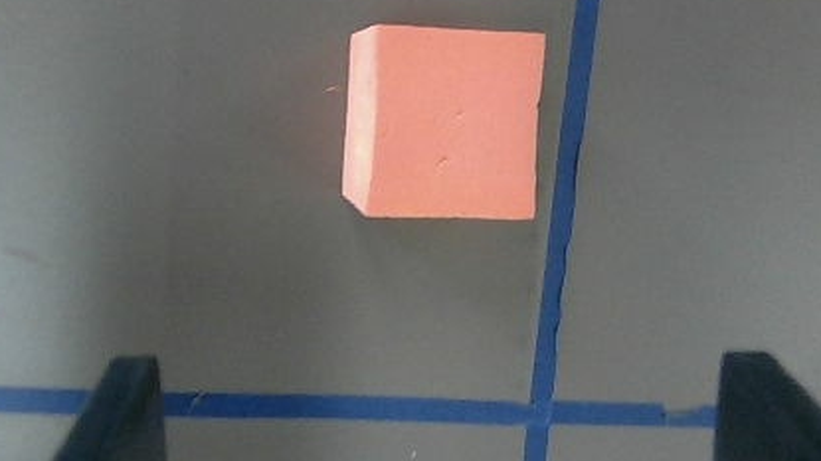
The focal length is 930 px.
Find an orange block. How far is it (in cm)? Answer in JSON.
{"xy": [444, 99], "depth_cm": 30.4}
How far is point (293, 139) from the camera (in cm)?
35.8
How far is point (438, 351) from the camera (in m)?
0.374
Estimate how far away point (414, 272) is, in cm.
37.0
